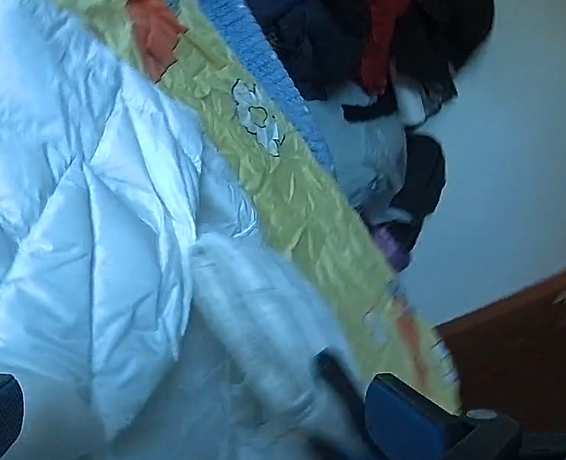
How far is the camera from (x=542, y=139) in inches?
78.96

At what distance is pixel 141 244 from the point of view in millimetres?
252

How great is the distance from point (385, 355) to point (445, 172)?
158.7cm

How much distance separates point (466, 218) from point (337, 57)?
945mm

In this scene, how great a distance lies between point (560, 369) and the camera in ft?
7.131

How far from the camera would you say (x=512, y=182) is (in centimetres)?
207.8

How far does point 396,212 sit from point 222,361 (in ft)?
5.488

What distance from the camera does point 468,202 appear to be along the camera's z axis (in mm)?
2145

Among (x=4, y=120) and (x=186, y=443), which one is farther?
(x=186, y=443)

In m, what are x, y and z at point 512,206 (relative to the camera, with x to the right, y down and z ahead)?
(0.897, -0.093, 2.102)

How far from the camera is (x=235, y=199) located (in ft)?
1.214

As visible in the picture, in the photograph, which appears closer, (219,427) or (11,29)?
(11,29)

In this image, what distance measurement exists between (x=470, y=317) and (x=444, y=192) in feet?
1.735

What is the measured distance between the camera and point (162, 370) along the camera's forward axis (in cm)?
25.7

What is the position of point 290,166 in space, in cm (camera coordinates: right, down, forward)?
(0.9, -7.4, 66.6)

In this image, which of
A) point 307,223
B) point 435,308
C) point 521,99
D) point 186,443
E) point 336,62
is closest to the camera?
point 186,443

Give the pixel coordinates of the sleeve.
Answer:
(262, 317)

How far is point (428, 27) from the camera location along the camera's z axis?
5.279 feet
